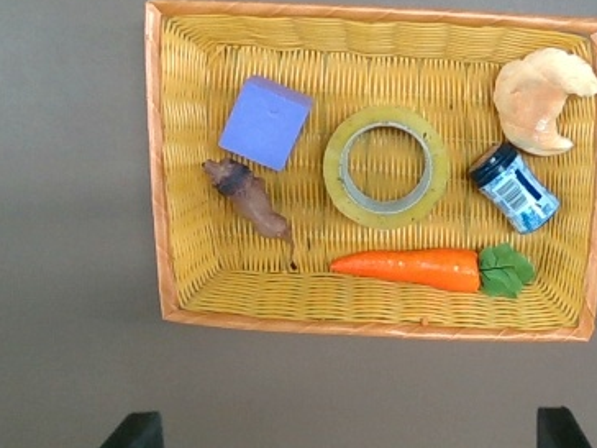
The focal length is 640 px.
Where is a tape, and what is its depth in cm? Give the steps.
Position in the image: (381, 214)
Opposite edges: (323, 168), (448, 168)
Size in the image = 448 − 323 = 125 px
Physical size ≈ 11.3 cm
Depth = focal length × physical size ÷ size in the image = 640 × 11.3 ÷ 125 = 57.9 cm
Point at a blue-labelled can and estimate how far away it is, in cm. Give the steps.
Position in the image: (501, 173)
Opposite edges: (486, 154), (543, 224)
Size in the image = √((543 − 486)² + (224 − 154)²) = 90 px
Physical size ≈ 8.1 cm
Depth = focal length × physical size ÷ size in the image = 640 × 8.1 ÷ 90 = 57.6 cm
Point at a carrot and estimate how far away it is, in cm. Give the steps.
Position in the image: (497, 271)
Opposite edges: (344, 256), (534, 273)
Size in the image = √((534 − 344)² + (273 − 256)²) = 191 px
Physical size ≈ 18.1 cm
Depth = focal length × physical size ÷ size in the image = 640 × 18.1 ÷ 191 = 60.6 cm
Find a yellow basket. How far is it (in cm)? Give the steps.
Position in the image: (432, 63)
Opposite edges: (367, 333), (381, 9)
Size in the image = √((381 − 367)² + (333 − 9)²) = 324 px
Physical size ≈ 28.5 cm
Depth = focal length × physical size ÷ size in the image = 640 × 28.5 ÷ 324 = 56.3 cm
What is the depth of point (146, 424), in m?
0.142
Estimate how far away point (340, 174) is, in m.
0.565
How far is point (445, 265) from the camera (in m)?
0.599
